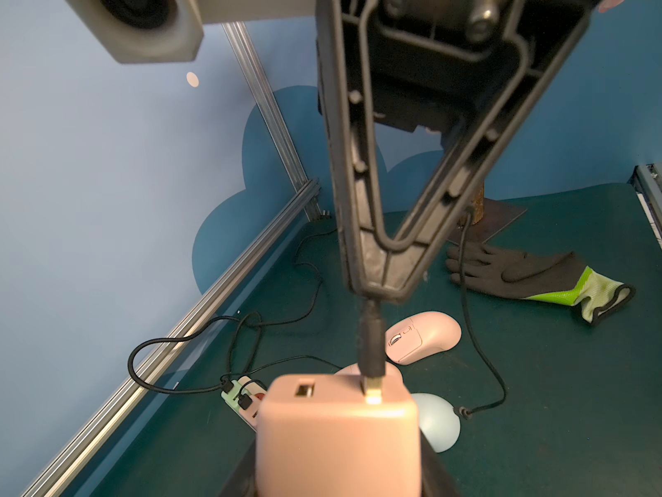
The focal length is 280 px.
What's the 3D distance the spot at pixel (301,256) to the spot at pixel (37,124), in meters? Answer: Estimated: 0.47 meters.
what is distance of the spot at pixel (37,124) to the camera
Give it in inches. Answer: Maybe 15 inches.
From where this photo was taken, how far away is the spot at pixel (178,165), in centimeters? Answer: Close to 53 centimeters.
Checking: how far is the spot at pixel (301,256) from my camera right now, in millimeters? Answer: I'd say 686 millimeters.
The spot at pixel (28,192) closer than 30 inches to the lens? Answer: yes
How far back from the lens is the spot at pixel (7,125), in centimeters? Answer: It's about 36 centimeters away.
